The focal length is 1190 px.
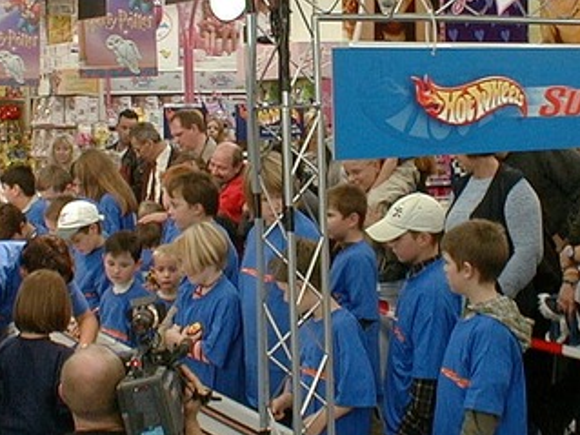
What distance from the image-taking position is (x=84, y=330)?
5179mm

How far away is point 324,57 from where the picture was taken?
4027 mm

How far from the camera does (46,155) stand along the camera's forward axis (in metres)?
16.0

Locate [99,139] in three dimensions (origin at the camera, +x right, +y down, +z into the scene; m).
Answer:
(-2.64, -1.08, 16.36)

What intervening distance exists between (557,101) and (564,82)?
2.9 inches

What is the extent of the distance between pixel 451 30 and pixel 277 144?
4.33 feet

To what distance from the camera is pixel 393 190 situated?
740 cm

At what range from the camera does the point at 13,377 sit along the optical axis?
417 cm

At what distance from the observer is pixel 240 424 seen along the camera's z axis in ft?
15.2

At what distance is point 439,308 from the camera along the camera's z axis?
4.82 metres

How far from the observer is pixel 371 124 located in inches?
146

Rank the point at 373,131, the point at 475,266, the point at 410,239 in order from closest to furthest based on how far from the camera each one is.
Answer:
1. the point at 373,131
2. the point at 475,266
3. the point at 410,239

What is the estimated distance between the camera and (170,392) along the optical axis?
9.91 feet

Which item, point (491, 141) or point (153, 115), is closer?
point (491, 141)

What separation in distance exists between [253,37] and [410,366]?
5.85ft

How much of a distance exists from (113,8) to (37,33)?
10.5ft

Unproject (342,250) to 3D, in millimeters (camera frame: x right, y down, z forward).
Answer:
(236, 146, 5341)

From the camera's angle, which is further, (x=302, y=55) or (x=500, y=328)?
(x=302, y=55)

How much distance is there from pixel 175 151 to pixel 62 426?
5.59 meters

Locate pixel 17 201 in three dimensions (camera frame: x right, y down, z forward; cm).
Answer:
(-196, -12, 849)

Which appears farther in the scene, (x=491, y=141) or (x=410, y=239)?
(x=410, y=239)

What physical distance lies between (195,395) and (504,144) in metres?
1.37

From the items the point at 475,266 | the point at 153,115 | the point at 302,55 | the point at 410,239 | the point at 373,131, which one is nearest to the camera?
the point at 373,131
